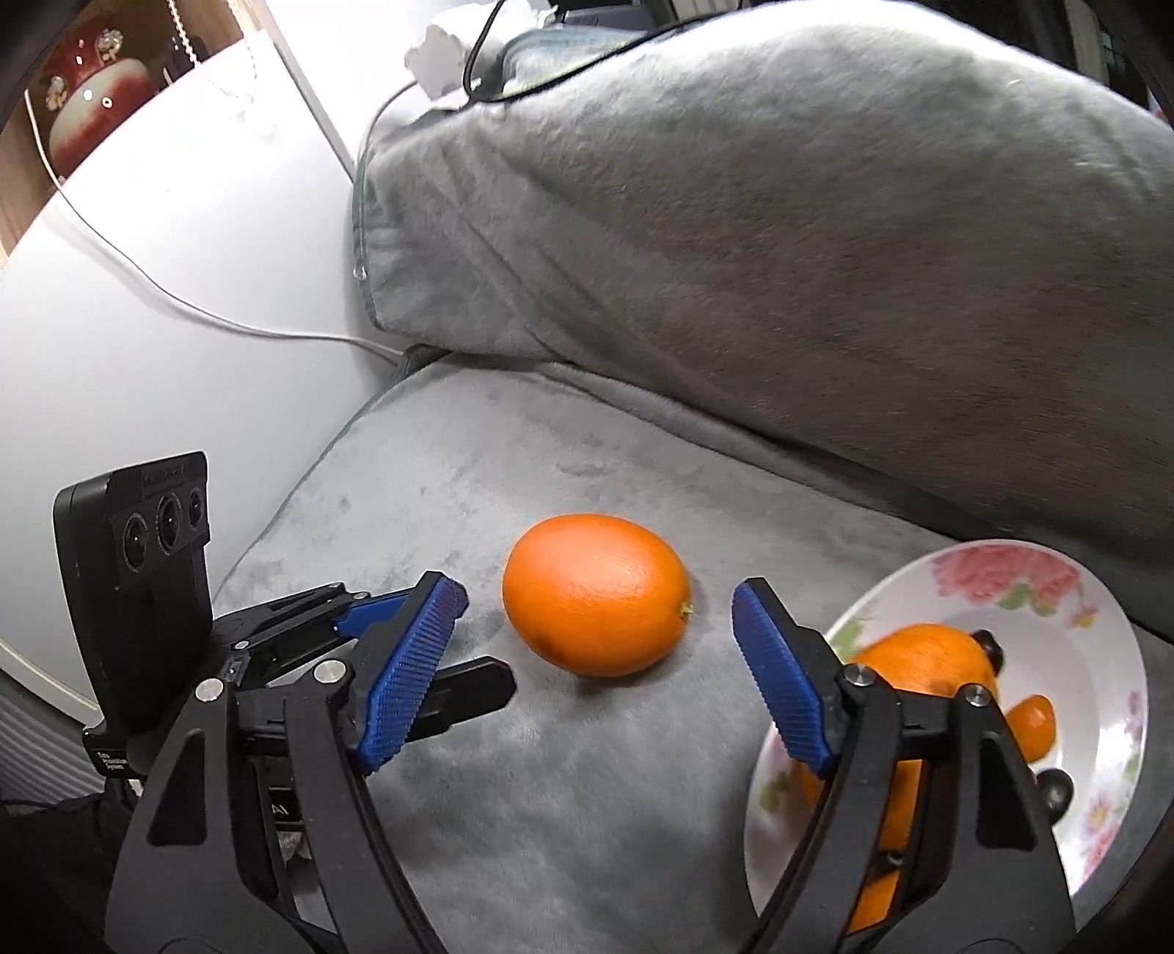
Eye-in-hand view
**Compare the depth of the grey plush cushion at x=866, y=233 and the stray orange at x=593, y=591. Which is farther?**
The stray orange

**how wide would u say the stray orange at x=593, y=591 is
[centimeters] Roughly is fine. Say it as you would aloud.**
Seven centimetres

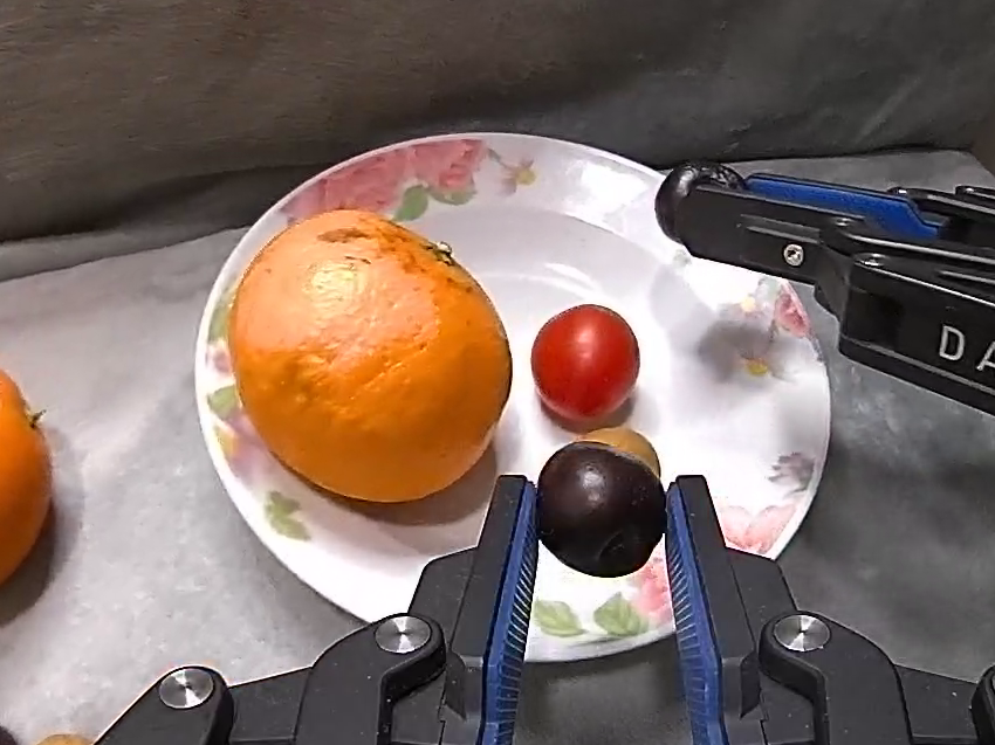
**Compare the depth of the cherry tomato at x=587, y=360 and the large orange at x=371, y=354. Which is farther?**
The cherry tomato

**how wide would u say the dark round fruit at x=599, y=497 is
[centimeters] Roughly is fine. Say it as you would aloud.**
Two centimetres

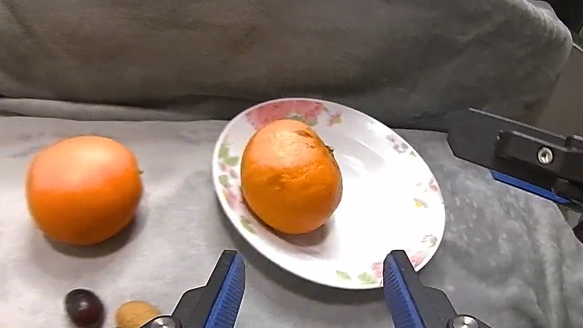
**Compare the depth of the small orange fruit at x=291, y=174 and the tan fruit at x=133, y=315. Which is farther?**
The small orange fruit

**how wide would u say the small orange fruit at x=291, y=174 is
[centimeters] Roughly is fine. Say it as you would aloud.**
Six centimetres

